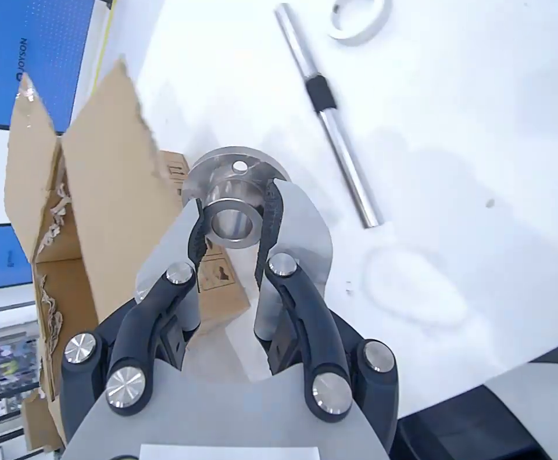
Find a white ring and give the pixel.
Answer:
(358, 9)

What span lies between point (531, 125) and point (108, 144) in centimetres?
29.1

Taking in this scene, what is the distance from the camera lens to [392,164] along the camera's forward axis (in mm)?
219

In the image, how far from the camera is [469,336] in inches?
7.88

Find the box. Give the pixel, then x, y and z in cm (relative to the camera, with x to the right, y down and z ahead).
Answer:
(106, 151), at (-14.3, -6.3, 20.5)

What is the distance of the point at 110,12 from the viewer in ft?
6.729

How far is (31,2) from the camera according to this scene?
1659mm

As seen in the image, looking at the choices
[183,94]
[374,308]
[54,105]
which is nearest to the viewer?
[374,308]

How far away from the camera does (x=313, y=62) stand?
0.240 m

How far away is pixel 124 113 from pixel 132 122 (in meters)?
0.014

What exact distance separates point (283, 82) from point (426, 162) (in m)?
0.158

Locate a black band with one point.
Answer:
(321, 92)

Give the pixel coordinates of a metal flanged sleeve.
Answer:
[232,191]

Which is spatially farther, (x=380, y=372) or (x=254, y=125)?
(x=254, y=125)

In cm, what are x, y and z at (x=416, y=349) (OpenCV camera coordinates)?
(9.7, 8.7, 22.2)

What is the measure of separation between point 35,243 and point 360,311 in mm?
459

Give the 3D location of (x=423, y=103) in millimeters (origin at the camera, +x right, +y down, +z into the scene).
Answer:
(101, -89, 199)

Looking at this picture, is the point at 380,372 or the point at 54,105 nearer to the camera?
the point at 380,372

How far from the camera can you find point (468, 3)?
17.2cm

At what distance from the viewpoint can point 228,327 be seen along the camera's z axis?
362 mm

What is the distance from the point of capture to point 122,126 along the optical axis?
0.194m
